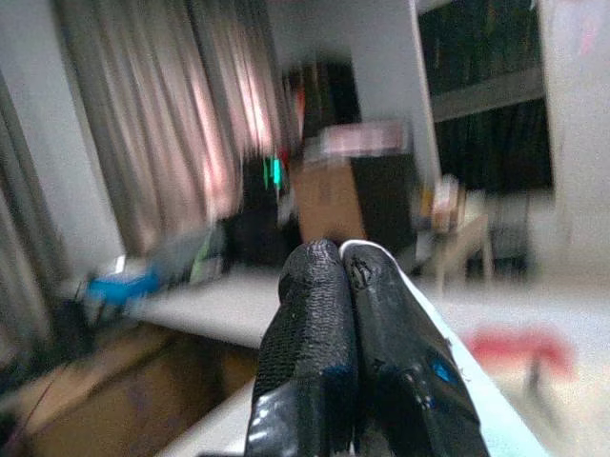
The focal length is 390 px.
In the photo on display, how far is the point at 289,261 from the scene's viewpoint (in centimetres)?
8.9

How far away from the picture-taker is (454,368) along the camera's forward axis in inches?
2.42

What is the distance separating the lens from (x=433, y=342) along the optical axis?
6.3 cm

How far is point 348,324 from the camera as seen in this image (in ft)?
0.219

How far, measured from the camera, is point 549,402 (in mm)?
368

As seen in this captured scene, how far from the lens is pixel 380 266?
0.265 feet

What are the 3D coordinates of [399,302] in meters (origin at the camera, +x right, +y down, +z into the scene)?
(0.016, 0.013, 0.069)

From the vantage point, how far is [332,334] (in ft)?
0.206

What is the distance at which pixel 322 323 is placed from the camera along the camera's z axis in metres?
0.064

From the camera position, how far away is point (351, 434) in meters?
0.066
